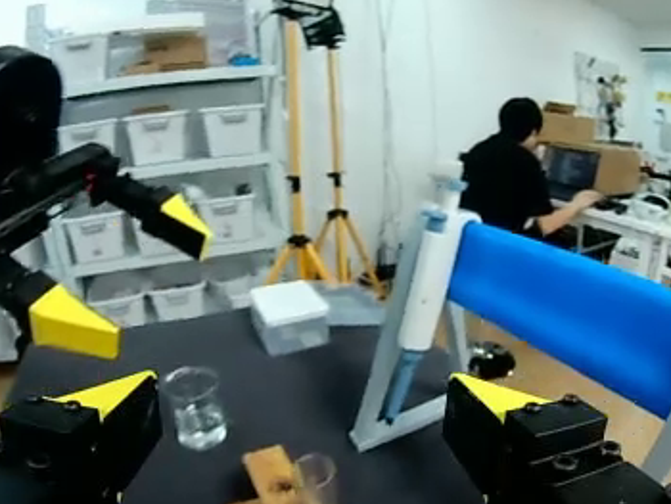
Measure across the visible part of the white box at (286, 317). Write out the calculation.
Real span ≈ 11.6 cm
Edges: (255, 324), (328, 309)
Span in pixels = √((328 − 255)² + (324 − 309)²) = 75 px
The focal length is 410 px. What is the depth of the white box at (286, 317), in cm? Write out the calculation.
Depth = focal length × real span / span in pixels = 410 × 11.6 / 75 = 63.4 cm
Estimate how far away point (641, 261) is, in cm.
124.1
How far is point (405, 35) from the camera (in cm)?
253.9
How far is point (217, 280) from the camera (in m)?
2.183
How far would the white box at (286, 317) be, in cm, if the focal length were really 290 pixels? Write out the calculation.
Depth = focal length × real span / span in pixels = 290 × 11.6 / 75 = 44.9 cm
